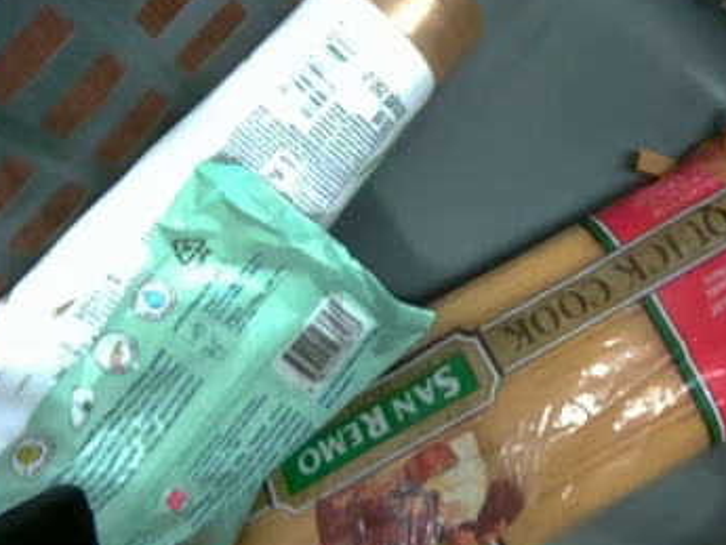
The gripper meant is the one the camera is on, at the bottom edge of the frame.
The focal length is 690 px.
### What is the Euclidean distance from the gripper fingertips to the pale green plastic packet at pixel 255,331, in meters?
Around 0.120 m, I'd say.

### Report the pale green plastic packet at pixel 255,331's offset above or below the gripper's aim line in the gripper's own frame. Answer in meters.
You'd move 0.028 m down.

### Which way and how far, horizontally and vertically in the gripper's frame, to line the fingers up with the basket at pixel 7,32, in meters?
Move the gripper 0.097 m left and 0.056 m up.

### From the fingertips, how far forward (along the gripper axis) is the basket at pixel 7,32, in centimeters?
That'd be 8.9 cm.

